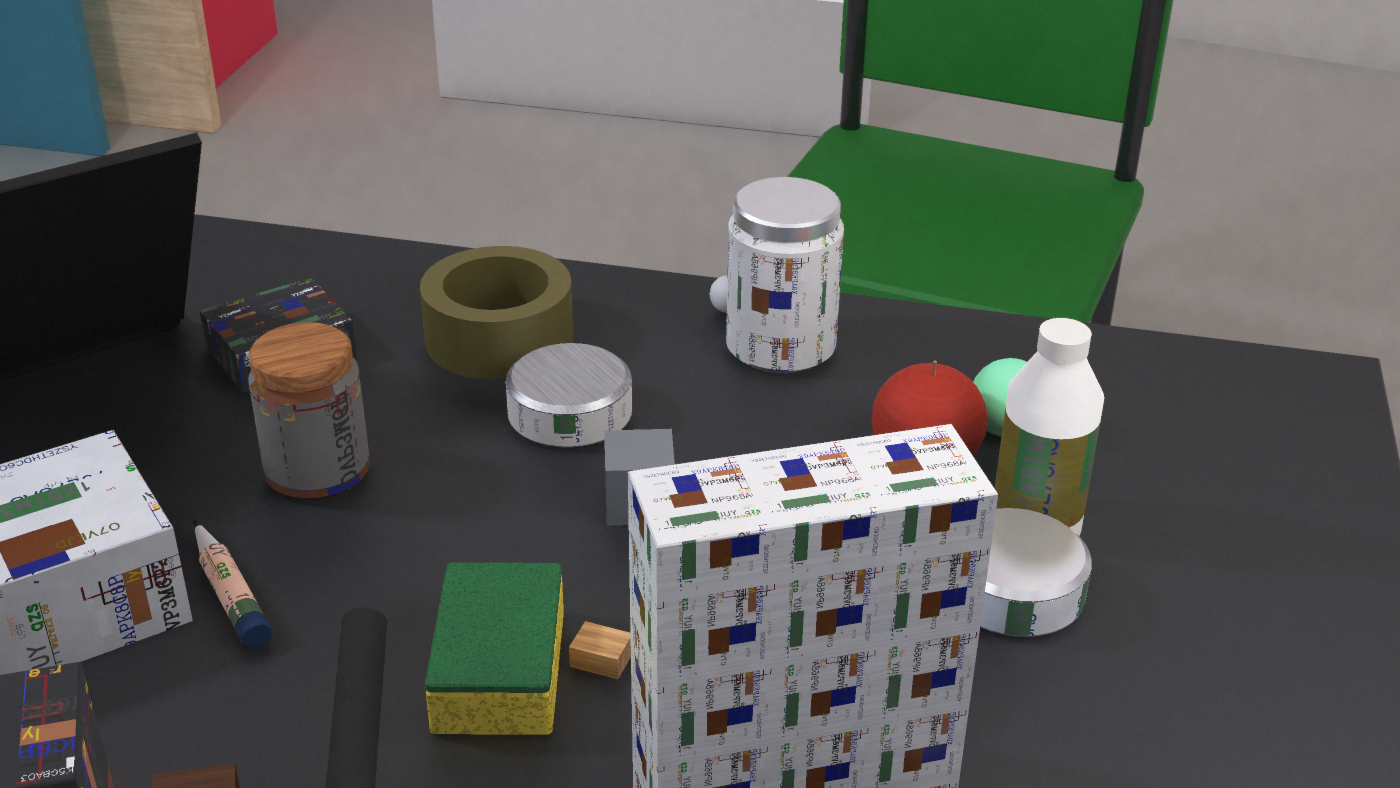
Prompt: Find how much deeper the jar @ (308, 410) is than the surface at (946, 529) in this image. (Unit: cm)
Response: By about 27.9 centimeters.

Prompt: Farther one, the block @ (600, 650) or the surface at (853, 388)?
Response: The surface at (853, 388) is deeper.

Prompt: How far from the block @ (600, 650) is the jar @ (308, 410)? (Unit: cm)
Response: approx 24.5 centimeters

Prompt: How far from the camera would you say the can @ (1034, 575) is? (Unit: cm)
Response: Depth: 97.5 centimeters.

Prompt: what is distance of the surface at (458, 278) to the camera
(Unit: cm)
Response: Roughly 124.4 centimeters from the viewpoint.

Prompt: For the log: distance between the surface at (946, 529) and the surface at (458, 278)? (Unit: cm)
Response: Approximately 58.1 centimeters.

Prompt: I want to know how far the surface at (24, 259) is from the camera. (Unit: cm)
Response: I'd say 108.2 centimeters.

